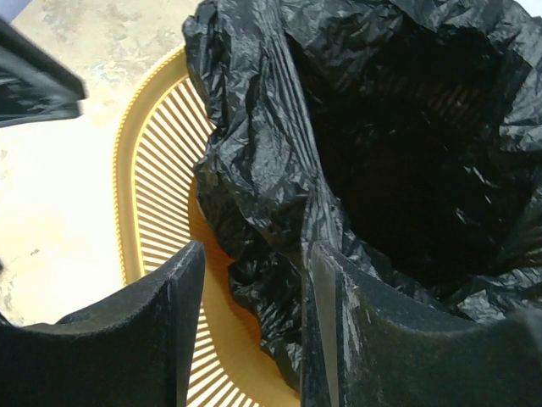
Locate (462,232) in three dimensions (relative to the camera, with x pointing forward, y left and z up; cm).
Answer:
(27.1, -14.0, -2.1)

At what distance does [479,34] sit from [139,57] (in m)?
0.523

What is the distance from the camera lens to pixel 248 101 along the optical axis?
18.8 cm

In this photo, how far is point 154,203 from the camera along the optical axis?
22.7 cm

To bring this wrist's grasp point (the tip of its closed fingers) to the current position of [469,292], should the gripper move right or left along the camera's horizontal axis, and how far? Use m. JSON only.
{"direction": "right", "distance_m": 0.110}

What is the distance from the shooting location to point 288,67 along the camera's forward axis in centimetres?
18.9

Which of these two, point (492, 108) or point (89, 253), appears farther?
point (89, 253)

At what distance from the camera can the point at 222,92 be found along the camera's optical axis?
0.649 feet

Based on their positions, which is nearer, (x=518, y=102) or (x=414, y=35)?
(x=518, y=102)

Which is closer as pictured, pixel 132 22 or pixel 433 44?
pixel 433 44

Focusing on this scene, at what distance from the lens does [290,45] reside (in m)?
0.204

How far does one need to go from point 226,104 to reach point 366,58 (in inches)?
3.50

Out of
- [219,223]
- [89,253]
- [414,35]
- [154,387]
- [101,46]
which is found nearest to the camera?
[154,387]

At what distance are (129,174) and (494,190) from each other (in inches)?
8.61

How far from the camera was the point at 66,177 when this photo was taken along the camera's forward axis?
0.544m

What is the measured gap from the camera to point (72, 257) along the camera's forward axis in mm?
510

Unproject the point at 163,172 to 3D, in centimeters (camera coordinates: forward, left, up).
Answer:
(23.4, 6.9, 2.0)

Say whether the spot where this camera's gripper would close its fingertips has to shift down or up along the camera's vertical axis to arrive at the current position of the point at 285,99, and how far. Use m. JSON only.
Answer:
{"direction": "up", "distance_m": 0.081}

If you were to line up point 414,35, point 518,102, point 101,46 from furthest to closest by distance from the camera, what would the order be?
point 101,46 > point 414,35 > point 518,102

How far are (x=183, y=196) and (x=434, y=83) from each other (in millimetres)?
179

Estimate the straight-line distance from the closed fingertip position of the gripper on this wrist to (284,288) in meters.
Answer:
0.153

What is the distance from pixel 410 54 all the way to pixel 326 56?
5.4 cm

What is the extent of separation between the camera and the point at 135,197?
0.216 metres

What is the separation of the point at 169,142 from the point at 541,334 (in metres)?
0.225

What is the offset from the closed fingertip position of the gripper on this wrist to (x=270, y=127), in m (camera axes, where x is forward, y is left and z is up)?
(0.039, -0.005, 0.067)

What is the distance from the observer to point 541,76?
18.2 centimetres

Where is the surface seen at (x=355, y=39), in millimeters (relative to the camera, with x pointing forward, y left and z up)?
(208, -47, 92)
